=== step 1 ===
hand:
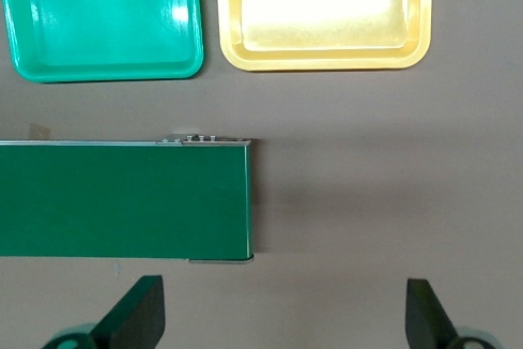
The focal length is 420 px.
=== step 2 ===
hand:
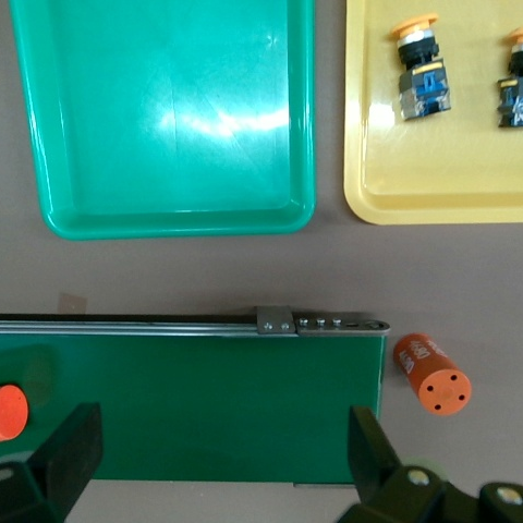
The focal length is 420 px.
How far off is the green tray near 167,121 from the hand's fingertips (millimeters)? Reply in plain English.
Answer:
The gap between the jaw tips and the green tray near 167,121 is about 302 mm.
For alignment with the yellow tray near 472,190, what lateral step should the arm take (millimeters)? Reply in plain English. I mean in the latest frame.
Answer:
The left/right gap between the gripper fingers and the yellow tray near 472,190 measures 217 mm to the right.
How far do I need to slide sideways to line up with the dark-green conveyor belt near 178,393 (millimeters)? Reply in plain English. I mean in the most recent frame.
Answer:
Laterally, the dark-green conveyor belt near 178,393 lies away from the gripper tips by 57 mm to the left.
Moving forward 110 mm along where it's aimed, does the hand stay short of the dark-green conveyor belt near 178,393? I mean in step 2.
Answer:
Yes.
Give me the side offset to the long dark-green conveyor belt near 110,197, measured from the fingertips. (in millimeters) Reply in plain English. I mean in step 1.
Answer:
The side-to-side move that centers the gripper on the long dark-green conveyor belt near 110,197 is 244 mm to the left.
